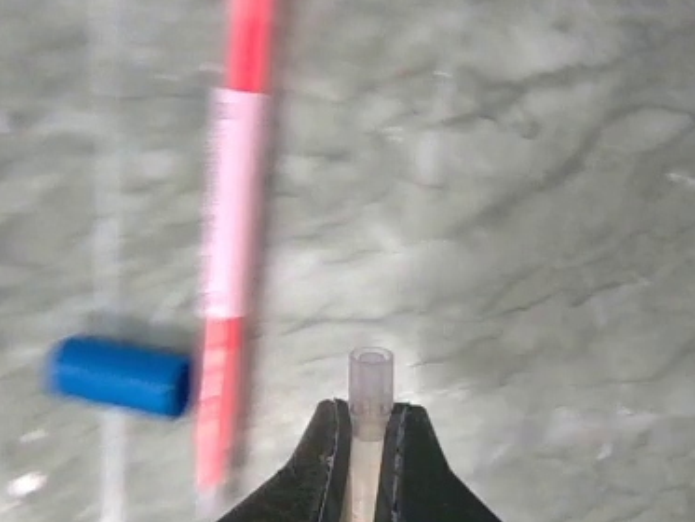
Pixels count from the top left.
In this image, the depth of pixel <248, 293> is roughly 0.185 meters.
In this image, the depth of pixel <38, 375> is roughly 0.210 meters.
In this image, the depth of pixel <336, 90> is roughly 0.169 meters.
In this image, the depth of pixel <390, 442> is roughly 0.117 meters.
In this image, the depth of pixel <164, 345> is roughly 0.196 meters.
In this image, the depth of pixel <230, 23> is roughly 0.172 meters.
